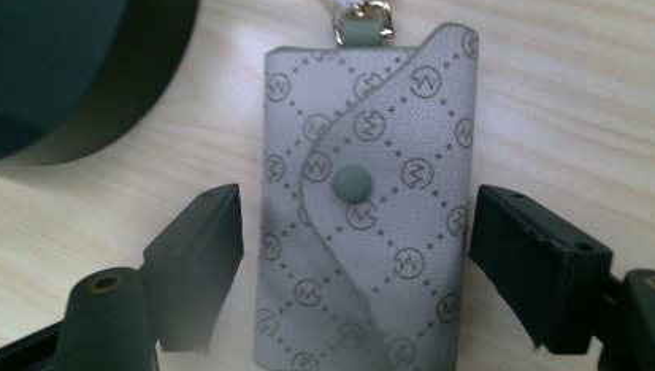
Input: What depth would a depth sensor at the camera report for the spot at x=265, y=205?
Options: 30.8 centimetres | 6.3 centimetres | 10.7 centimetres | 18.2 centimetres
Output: 10.7 centimetres
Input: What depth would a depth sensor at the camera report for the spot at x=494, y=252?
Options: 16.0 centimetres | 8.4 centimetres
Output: 8.4 centimetres
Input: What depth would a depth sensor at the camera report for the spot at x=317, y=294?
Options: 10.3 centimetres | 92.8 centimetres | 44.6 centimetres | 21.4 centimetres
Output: 10.3 centimetres
